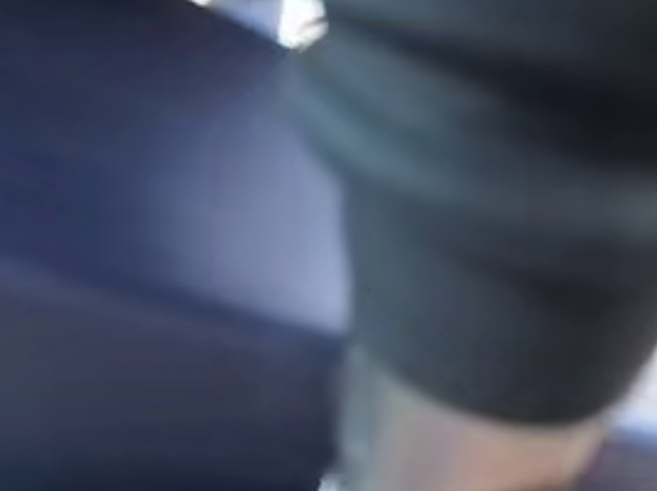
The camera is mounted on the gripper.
1. depth from camera for the spot at pixel (271,484)
(Unit: cm)
roughly 11.0 centimetres
2. how far away is the spot at pixel (509,465) from the camera in this shot
(Unit: cm)
roughly 7.8 centimetres
3. Along the viewing direction, how far away is the spot at pixel (178,193)? (Unit: cm)
roughly 8.0 centimetres
4. Need depth of the spot at pixel (227,47) from the camera. (Unit: cm)
roughly 9.0 centimetres
5. The spot at pixel (268,164) is how far from the camera? (Unit: cm)
roughly 8.8 centimetres
6. Give the depth of the spot at pixel (385,441) relative to the camera. (Unit: cm)
roughly 7.9 centimetres
7. The spot at pixel (395,394) — depth? (Unit: cm)
roughly 7.5 centimetres
